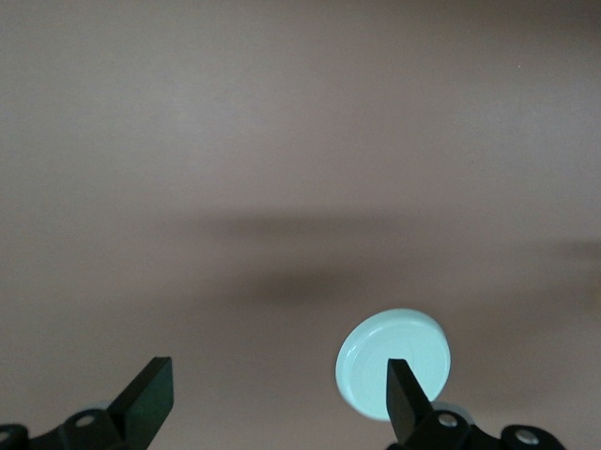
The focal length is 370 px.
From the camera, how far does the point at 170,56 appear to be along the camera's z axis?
0.416m

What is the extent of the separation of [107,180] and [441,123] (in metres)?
0.430

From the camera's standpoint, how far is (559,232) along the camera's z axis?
0.547 m

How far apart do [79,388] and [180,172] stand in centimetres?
31.8

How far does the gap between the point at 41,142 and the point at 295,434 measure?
0.514 metres

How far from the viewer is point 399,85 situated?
18.31 inches

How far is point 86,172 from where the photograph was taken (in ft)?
1.400

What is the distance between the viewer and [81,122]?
415mm

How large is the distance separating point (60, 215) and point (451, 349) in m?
0.571

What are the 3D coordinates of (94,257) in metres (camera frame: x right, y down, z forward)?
(-0.259, 0.035, 0.447)

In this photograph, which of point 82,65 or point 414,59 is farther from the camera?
point 414,59

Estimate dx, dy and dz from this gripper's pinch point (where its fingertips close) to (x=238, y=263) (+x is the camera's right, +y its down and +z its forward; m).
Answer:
(-0.074, -0.017, 0.313)

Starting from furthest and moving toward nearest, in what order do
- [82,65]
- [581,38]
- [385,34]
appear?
[581,38]
[385,34]
[82,65]

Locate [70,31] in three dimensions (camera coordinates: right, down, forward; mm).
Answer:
(-255, -217, 396)

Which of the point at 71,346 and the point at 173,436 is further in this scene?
the point at 173,436

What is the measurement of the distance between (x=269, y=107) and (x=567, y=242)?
1.608 ft

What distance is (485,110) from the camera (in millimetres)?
489

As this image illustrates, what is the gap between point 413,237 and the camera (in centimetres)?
51.3

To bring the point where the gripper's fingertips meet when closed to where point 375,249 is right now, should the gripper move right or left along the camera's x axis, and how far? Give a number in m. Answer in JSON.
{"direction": "right", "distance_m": 0.110}

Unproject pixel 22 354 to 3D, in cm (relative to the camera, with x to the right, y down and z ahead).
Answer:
(-35.5, 15.9, 45.6)

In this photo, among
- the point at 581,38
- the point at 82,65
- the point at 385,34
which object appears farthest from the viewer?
the point at 581,38

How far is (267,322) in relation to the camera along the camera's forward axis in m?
0.499

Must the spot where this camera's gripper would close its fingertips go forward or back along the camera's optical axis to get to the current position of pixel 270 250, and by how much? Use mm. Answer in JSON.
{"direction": "forward", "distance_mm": 317}

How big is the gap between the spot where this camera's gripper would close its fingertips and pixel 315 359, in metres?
0.380

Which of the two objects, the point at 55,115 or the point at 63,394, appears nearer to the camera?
the point at 55,115

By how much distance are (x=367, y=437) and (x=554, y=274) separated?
38.8cm

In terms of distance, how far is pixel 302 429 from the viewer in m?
0.541
